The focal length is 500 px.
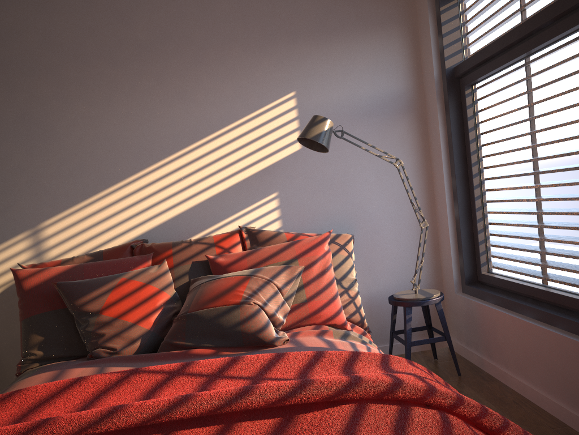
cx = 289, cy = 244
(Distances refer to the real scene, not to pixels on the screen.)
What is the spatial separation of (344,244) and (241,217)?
712mm

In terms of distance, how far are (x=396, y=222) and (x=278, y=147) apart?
0.95 meters

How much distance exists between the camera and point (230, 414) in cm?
145

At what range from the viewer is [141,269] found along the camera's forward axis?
9.09ft

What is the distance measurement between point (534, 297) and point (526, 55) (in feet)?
4.08

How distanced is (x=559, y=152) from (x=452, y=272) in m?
1.17

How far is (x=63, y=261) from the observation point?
300 centimetres

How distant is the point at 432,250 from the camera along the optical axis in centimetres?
349

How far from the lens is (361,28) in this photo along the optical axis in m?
3.32

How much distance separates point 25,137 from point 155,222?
3.14 ft

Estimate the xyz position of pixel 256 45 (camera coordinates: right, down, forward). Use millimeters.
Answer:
(-212, -1298, 3263)

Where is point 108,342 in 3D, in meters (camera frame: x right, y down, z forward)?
(-0.86, 0.46, 2.37)

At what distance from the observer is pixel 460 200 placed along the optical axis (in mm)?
3223

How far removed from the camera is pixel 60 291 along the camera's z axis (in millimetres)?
2527

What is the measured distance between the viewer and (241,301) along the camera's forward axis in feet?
7.58

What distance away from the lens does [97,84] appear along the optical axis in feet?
10.4

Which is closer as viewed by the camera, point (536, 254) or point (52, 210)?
point (536, 254)

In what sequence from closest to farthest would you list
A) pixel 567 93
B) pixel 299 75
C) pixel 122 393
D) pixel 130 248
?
1. pixel 122 393
2. pixel 567 93
3. pixel 130 248
4. pixel 299 75

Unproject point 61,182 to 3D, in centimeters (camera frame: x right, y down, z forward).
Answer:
(-145, -40, 320)

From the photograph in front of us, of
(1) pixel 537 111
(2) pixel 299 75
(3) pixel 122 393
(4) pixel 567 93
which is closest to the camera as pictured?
(3) pixel 122 393

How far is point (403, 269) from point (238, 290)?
150cm

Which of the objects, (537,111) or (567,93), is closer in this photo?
(567,93)
